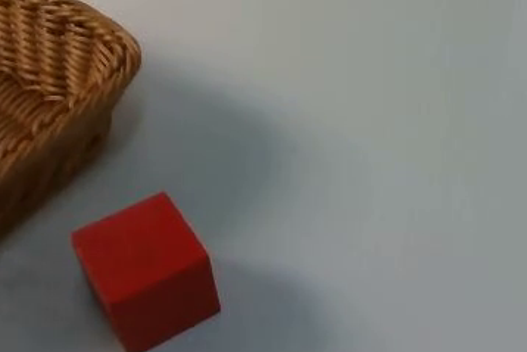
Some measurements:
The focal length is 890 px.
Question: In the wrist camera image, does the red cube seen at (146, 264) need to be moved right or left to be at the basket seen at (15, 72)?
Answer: Left.

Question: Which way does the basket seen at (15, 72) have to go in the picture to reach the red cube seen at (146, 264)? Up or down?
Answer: Down.

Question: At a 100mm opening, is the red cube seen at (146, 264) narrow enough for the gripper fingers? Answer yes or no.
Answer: Yes.

